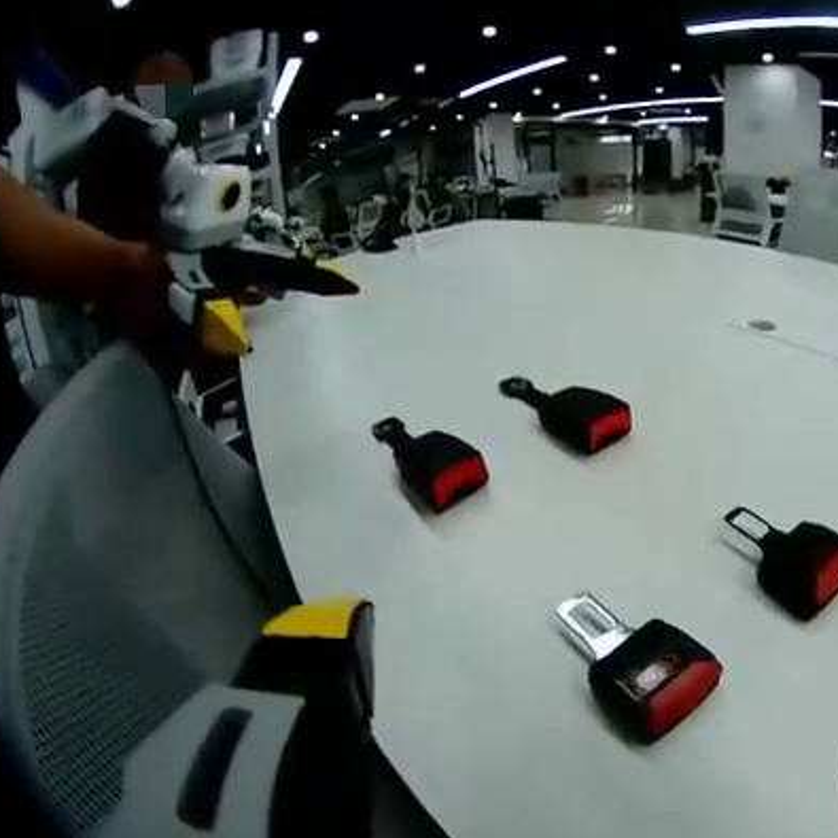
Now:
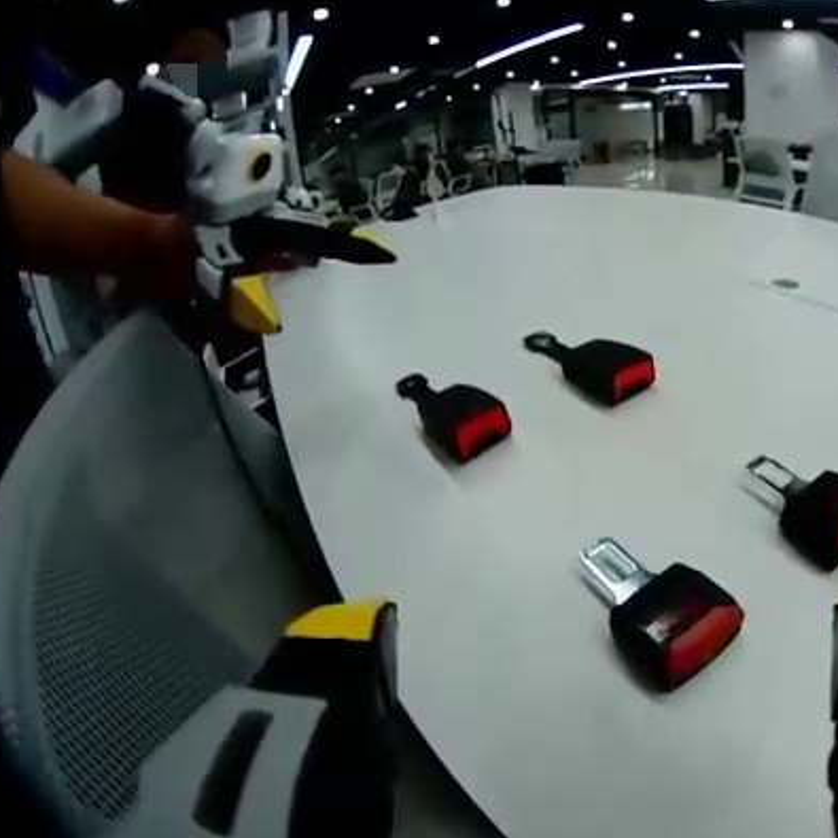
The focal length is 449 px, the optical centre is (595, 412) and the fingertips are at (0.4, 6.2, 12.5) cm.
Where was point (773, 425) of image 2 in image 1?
[749, 473]
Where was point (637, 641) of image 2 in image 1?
[617, 695]
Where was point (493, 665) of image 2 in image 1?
[473, 716]
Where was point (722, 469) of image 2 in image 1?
[699, 522]
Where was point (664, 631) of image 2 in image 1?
[644, 685]
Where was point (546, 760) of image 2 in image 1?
[529, 809]
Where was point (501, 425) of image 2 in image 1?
[478, 475]
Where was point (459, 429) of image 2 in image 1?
[435, 478]
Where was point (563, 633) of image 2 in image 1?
[542, 687]
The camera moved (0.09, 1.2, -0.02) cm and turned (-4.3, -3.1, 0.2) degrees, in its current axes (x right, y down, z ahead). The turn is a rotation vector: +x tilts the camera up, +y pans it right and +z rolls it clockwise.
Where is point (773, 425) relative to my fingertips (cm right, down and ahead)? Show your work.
Match in image 1: (749, 473)
Lens distortion: too large to triangulate
Depth ≈ 31.9 cm
Right of the camera ≈ 13.4 cm
Down from the camera ≈ 1.0 cm
Offset = (right, down, depth) − fingertips = (13.4, 1.0, 31.9) − (0.4, 6.2, 12.5) = (13.0, -5.2, 19.4) cm
Between the fingers? no
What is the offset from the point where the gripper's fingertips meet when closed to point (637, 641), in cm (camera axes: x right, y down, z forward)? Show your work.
Match in image 1: (617, 695)
Lens distortion: too large to triangulate
Depth ≈ 17.6 cm
Right of the camera ≈ 1.8 cm
Down from the camera ≈ 10.0 cm
Offset = (right, down, depth) − fingertips = (1.8, 10.0, 17.6) − (0.4, 6.2, 12.5) = (1.4, 3.8, 5.1) cm
Between the fingers? no
